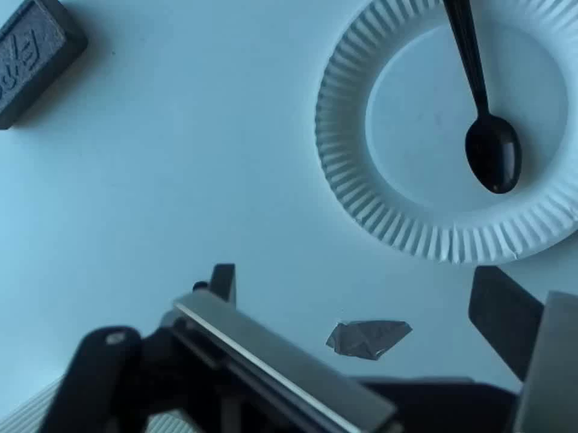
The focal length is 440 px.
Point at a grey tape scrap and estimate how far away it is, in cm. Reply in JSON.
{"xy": [369, 338], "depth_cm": 39.1}
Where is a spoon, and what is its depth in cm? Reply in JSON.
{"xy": [494, 154], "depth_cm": 32.0}
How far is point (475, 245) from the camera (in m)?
0.340
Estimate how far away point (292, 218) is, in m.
0.385
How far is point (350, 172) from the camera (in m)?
0.355
